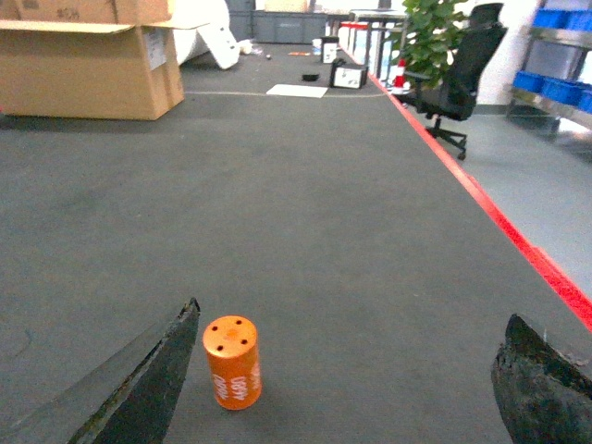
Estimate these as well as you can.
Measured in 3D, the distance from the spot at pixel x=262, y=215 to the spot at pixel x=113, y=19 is 0.753 metres.
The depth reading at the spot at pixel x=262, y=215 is 0.652 metres.
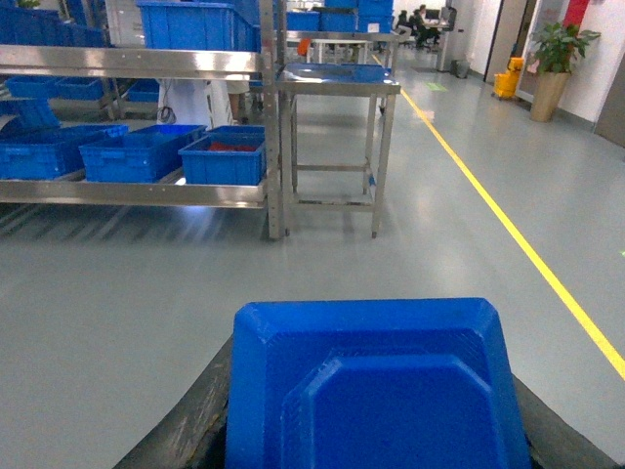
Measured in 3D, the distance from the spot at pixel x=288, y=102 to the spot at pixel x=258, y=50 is 0.284 metres.
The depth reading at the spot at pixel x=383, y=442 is 0.061 metres.
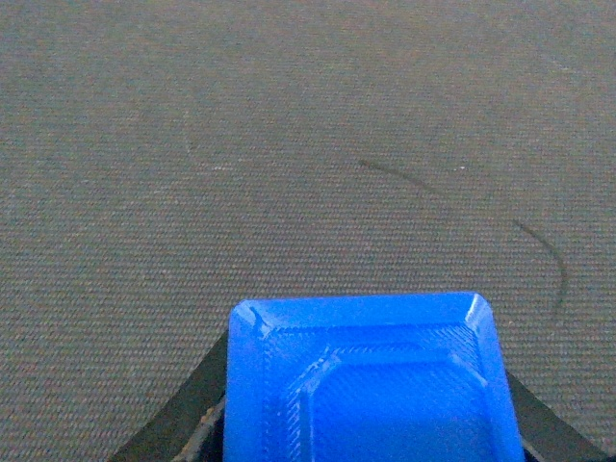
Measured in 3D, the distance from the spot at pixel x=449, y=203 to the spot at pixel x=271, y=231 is 0.076 metres.
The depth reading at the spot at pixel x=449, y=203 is 0.167 metres.
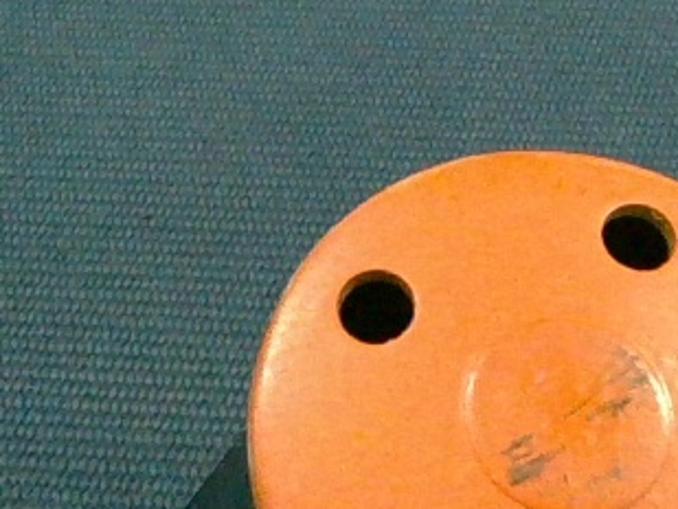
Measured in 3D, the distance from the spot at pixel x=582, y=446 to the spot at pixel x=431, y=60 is 0.131 metres.
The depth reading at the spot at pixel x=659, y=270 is 0.069 metres.
